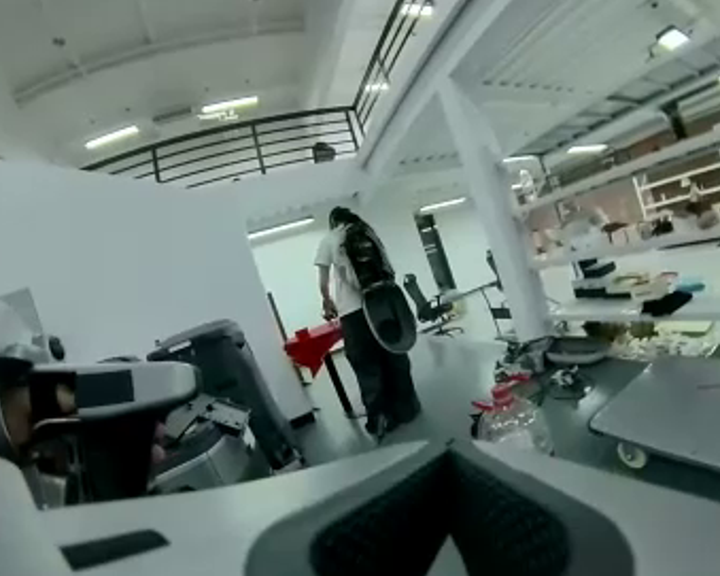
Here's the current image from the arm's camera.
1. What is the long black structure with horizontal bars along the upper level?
It is a metal railing.
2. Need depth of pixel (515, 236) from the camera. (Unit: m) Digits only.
2.20
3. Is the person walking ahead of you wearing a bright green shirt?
No, the shirt is white.
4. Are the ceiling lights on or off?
On
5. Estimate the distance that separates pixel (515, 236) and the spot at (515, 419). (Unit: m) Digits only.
1.67
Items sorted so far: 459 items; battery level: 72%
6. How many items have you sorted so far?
459 items
